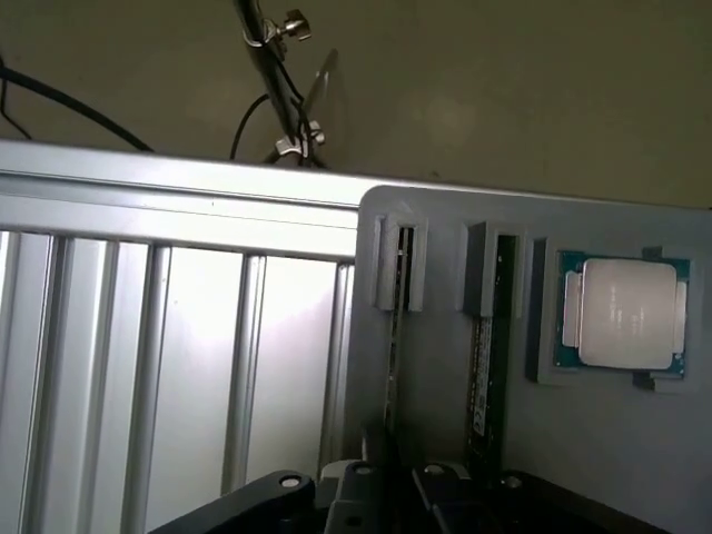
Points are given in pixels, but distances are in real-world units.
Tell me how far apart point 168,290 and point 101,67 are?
1.09 m

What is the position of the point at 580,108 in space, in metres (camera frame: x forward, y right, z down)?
(1.076, 0.558, -0.406)

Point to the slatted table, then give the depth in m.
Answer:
(189,333), 0.183 m

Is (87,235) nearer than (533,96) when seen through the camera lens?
Yes

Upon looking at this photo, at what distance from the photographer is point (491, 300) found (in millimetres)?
159

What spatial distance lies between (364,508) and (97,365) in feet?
0.47

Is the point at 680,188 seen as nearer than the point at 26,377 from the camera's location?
No

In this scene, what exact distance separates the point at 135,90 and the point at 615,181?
3.865 feet

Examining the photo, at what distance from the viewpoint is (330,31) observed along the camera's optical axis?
1044mm

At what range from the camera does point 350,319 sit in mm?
180

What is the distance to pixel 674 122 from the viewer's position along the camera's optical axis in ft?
3.57

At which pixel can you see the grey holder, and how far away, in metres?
(444, 367), 0.178 metres

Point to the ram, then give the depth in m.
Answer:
[393,333], 0.173 m

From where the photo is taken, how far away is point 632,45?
1089 millimetres

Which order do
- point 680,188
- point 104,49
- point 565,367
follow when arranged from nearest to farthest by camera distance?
point 565,367
point 104,49
point 680,188

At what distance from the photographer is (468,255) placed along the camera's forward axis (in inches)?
6.93

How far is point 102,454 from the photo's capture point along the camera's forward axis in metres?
0.18

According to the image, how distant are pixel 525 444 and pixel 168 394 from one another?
15.0 cm

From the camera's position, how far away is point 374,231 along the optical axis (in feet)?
0.58

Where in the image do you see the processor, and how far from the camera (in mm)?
(630, 312), 168 mm

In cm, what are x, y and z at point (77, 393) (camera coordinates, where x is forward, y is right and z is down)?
(18.0, -11.5, 5.0)
